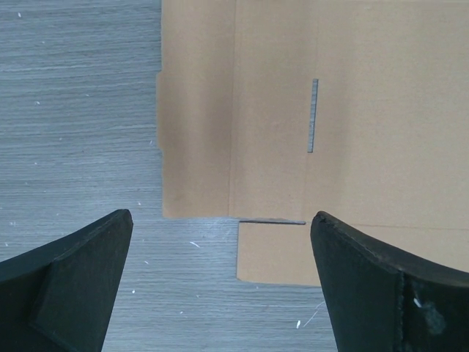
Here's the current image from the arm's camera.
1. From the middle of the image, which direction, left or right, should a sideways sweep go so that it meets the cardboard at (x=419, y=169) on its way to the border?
Right
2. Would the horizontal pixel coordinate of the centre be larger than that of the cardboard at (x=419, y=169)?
No
